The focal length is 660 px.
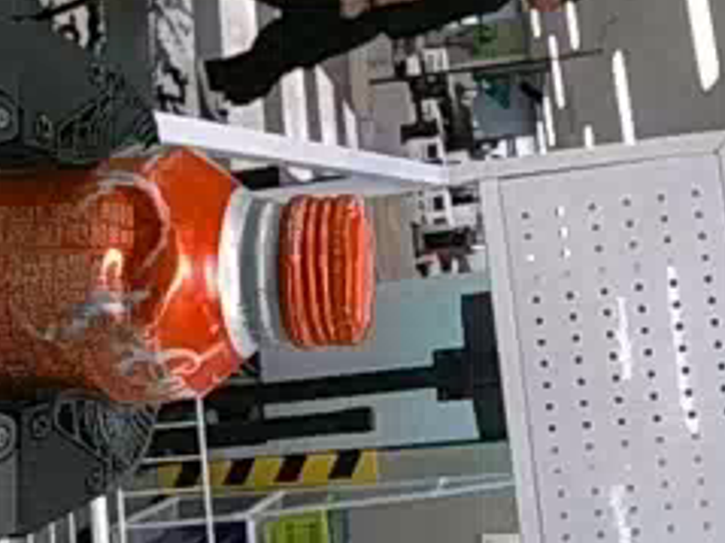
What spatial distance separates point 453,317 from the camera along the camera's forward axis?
7.390ft

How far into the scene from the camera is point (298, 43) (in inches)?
121.94

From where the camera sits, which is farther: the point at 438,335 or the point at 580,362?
the point at 438,335

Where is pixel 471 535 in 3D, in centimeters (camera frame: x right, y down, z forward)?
(34.6, 83.5, 205.3)

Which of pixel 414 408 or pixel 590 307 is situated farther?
pixel 414 408

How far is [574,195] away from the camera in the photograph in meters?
0.489

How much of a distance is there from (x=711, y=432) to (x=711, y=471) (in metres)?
0.028

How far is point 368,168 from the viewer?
452 millimetres

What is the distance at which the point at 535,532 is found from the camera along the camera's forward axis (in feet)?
1.567

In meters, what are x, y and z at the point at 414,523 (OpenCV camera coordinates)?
(0.167, 0.809, 2.094)

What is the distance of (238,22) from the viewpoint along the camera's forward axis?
3682mm

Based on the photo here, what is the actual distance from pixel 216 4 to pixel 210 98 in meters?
0.547

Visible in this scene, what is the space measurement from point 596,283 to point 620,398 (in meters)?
0.087

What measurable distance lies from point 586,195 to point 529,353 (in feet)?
0.414

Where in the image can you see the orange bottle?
[183,271]

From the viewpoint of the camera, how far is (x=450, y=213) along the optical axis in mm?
8822

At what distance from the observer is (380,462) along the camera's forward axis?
7.240ft
